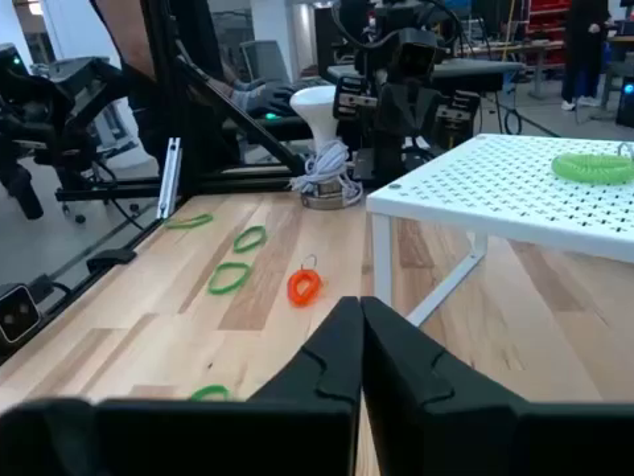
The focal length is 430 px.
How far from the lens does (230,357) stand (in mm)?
372

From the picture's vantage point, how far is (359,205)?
67.6cm

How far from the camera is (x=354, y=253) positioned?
53.1 centimetres

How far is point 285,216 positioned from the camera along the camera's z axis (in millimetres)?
661

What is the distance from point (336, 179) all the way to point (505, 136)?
0.28 m

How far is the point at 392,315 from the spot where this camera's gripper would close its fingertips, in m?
0.02

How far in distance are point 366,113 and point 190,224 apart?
12.38 inches

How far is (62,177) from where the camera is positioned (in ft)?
2.71

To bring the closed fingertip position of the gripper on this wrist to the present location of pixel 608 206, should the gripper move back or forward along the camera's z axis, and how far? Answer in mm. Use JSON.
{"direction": "forward", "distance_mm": 151}

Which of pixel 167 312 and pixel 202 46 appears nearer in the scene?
pixel 167 312

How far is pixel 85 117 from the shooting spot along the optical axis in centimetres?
80.4

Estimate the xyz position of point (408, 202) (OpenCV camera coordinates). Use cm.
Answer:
(6.2, -2.4, 29.0)

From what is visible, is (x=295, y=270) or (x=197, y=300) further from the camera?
(x=295, y=270)

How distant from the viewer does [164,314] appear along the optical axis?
0.44 meters

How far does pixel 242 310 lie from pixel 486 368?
0.23 m

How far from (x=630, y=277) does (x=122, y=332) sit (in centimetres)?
51.4

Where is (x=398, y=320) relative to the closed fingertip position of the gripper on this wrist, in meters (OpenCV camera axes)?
(0.006, -0.002, -0.021)

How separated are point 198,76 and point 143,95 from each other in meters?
0.13

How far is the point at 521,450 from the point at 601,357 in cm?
37.2

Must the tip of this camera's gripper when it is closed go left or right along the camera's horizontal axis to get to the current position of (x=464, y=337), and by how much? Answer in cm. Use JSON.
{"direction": "right", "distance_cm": 11.7}

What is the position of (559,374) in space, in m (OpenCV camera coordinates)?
(0.183, 0.104, 0.321)

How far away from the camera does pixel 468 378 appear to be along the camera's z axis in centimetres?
6.4

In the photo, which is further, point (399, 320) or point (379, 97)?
point (379, 97)

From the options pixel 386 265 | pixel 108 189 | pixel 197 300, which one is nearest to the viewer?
pixel 386 265

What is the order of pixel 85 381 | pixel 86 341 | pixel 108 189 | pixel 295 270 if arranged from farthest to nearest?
pixel 108 189 → pixel 295 270 → pixel 86 341 → pixel 85 381

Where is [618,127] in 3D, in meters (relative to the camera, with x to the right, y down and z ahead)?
(2.787, -1.018, 3.918)

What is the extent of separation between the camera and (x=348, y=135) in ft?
2.28
